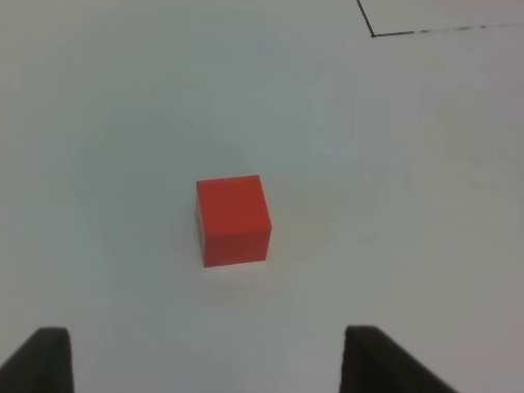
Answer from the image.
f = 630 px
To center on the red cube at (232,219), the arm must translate right.
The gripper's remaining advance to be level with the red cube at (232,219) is 22 cm.
